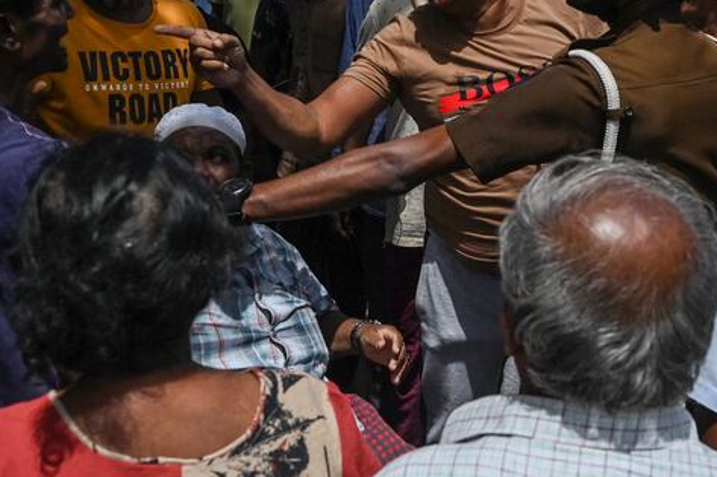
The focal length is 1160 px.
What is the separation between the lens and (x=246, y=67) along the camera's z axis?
2888 mm

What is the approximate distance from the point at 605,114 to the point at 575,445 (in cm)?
116

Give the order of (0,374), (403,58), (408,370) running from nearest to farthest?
(0,374)
(403,58)
(408,370)

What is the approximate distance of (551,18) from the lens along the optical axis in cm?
339

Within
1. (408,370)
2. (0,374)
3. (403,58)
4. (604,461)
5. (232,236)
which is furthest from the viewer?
(408,370)

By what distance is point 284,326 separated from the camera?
2.78 metres

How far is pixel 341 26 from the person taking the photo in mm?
5316

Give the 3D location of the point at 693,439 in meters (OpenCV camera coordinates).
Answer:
(0.44, 0.27, 1.54)

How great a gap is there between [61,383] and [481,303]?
1.55 metres

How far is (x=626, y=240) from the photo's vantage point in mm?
1491

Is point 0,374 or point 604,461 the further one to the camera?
point 0,374

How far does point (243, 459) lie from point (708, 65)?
60.0 inches

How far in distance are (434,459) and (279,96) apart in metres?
1.63

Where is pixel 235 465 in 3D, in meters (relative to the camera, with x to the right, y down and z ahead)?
(-0.17, 0.32, 1.66)

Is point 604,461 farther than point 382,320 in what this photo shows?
No

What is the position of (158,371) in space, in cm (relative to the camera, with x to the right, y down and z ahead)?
(-29, 19, 168)

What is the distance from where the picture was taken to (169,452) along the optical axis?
1631 mm

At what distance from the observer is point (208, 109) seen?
124 inches

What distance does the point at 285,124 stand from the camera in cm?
298

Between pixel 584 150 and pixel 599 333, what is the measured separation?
110 cm

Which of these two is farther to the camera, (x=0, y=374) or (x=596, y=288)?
(x=0, y=374)

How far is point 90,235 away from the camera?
5.24ft

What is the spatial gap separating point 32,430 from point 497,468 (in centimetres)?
64
